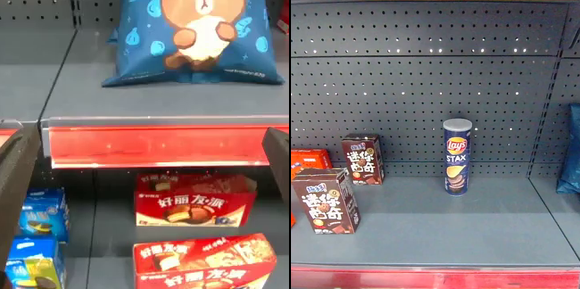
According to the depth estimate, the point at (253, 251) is 51.7 centimeters from the camera.
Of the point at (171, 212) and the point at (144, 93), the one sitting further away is the point at (171, 212).
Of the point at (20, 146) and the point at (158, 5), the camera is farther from the point at (158, 5).
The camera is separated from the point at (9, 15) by 48.7 centimeters.
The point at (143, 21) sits 31.3 centimeters from the camera.
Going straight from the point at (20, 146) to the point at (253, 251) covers 51.1 centimeters.
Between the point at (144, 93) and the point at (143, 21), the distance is 7.6 centimeters.
